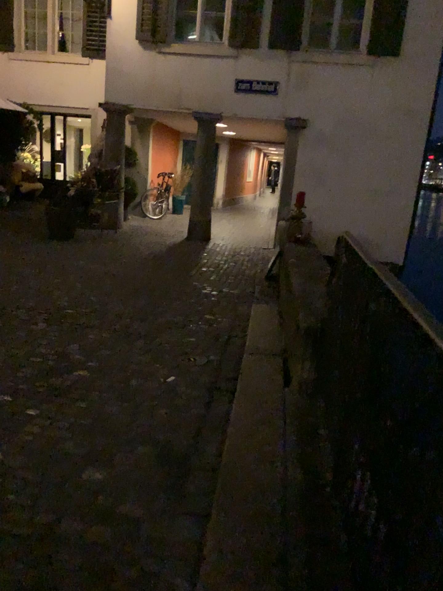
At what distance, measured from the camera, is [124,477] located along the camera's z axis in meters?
2.15

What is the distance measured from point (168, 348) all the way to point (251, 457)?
64.2 inches

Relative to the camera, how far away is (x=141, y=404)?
288cm

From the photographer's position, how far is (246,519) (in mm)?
1895

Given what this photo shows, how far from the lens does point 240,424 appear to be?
2607 mm

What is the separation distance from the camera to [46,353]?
339cm

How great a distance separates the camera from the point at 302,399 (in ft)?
9.66

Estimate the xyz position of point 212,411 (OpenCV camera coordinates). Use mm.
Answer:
(-50, 728, 2916)

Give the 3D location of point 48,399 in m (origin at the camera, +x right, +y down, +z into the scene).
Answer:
(-0.98, 0.63, 2.78)

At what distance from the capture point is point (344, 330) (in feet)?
7.75

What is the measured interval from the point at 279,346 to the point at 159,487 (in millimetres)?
1918

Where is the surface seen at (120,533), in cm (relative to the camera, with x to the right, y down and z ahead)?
(-38, 92, 183)

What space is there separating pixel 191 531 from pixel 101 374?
151 centimetres

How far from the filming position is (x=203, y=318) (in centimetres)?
464

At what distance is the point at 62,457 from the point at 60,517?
41cm

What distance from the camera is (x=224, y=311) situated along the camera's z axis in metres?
4.93
